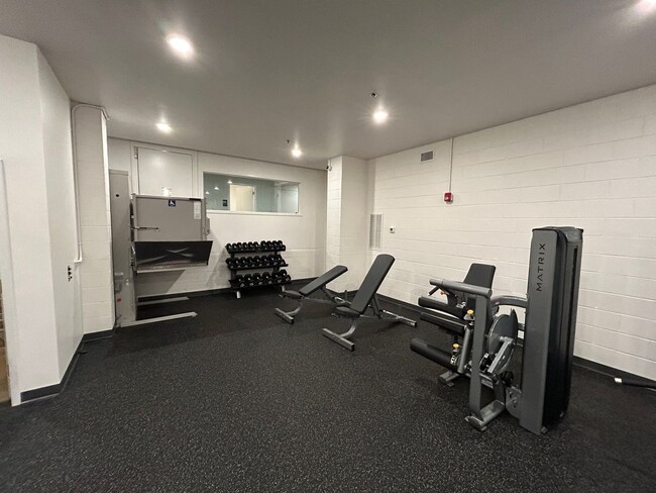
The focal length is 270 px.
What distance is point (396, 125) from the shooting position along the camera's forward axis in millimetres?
3701

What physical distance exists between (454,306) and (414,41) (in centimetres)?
211

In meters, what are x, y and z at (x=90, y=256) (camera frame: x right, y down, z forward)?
(-2.83, 0.11, 3.22)

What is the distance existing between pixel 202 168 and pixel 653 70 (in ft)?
19.4

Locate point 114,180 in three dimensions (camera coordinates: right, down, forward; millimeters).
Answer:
(-2844, -881, 3609)

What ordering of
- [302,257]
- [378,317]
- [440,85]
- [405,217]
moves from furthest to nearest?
[302,257]
[405,217]
[378,317]
[440,85]

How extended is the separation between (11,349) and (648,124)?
580 cm

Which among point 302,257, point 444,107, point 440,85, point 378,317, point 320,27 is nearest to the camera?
point 320,27

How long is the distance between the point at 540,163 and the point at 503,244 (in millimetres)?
1048

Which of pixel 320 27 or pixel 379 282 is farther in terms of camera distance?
pixel 379 282

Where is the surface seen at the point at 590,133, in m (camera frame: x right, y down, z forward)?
(2.75, -1.18, 2.83)

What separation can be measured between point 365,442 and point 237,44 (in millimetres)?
3025

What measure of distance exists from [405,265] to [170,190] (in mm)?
4438

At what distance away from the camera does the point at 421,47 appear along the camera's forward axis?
2.07 meters

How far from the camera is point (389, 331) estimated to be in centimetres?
376

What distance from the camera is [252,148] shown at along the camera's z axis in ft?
16.0

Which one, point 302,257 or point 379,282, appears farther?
point 302,257

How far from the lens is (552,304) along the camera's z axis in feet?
6.06

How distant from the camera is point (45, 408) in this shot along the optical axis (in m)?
2.10

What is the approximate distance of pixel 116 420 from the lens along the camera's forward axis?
1.98 meters

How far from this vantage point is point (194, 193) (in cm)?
515

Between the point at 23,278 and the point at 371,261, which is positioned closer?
the point at 23,278

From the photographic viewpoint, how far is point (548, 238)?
1841mm
